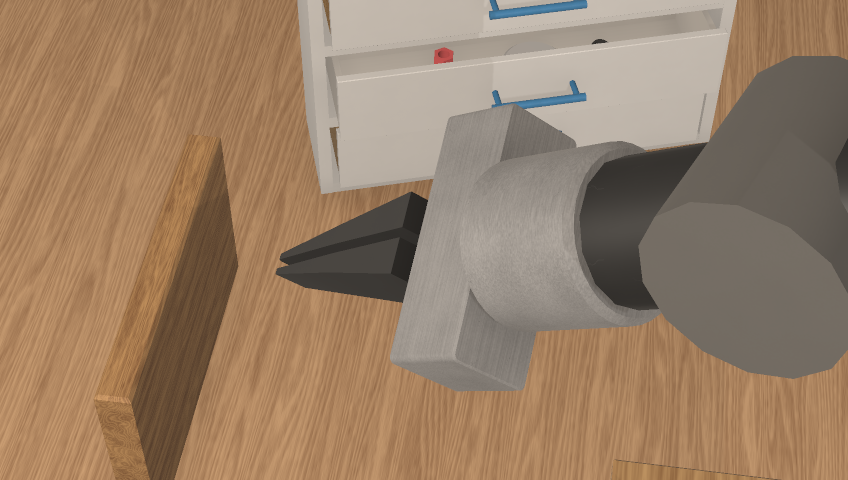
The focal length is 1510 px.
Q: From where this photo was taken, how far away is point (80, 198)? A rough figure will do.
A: 2.1 m
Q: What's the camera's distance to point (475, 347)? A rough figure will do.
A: 0.6 m
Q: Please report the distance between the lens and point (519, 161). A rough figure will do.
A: 0.6 m
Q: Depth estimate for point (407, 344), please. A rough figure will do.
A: 0.6 m
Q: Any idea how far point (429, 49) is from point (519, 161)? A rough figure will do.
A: 1.5 m
